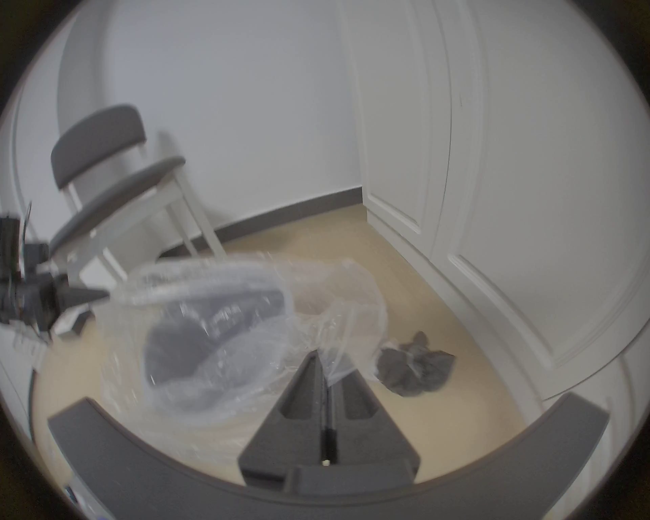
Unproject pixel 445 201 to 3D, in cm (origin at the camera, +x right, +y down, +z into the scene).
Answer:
(24.0, -11.8, 29.5)

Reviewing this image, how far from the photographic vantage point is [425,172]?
320 mm

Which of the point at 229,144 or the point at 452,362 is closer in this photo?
the point at 452,362

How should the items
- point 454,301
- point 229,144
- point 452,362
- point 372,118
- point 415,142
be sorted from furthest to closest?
1. point 229,144
2. point 372,118
3. point 454,301
4. point 415,142
5. point 452,362

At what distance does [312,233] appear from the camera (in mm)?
759

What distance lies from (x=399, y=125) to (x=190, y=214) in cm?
90.0

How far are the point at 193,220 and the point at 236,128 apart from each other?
468mm

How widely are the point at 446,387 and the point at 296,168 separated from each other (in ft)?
2.946

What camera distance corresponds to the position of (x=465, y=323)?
330 mm

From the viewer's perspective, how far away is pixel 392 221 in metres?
0.528

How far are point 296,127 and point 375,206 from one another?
47.4cm

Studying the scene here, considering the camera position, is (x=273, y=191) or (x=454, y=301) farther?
(x=273, y=191)

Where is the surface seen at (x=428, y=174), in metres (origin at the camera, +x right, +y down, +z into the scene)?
(0.218, -0.182, 0.312)

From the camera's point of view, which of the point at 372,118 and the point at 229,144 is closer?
the point at 372,118

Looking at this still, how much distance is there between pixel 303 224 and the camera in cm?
84.1

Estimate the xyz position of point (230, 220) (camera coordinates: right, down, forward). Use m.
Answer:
(-0.467, -0.196, 0.784)

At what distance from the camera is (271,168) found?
0.698 metres

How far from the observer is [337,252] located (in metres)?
0.631

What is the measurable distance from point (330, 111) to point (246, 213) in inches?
23.78

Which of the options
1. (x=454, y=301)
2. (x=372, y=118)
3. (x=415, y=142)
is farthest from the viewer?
(x=372, y=118)

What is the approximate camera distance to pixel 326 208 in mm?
886

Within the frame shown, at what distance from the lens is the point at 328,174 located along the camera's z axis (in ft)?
2.579

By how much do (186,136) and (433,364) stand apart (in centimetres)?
101.2
